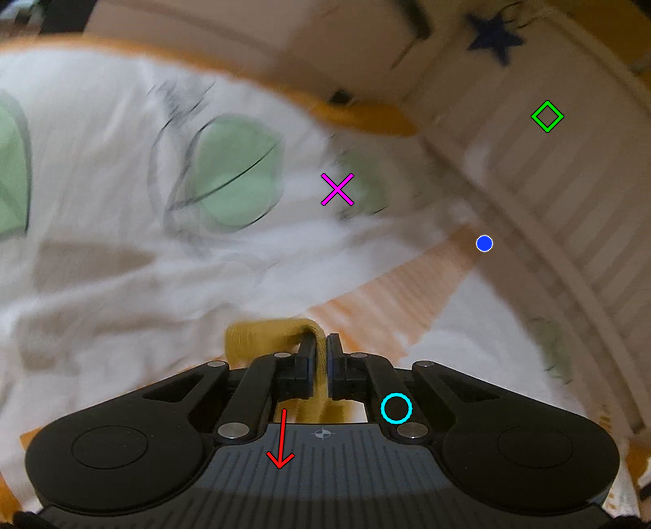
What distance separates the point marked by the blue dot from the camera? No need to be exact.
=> 0.84 metres
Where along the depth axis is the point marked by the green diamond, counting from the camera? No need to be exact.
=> 0.72 metres
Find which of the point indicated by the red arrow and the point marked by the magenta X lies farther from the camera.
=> the point marked by the magenta X
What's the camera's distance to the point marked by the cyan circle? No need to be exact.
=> 0.07 metres
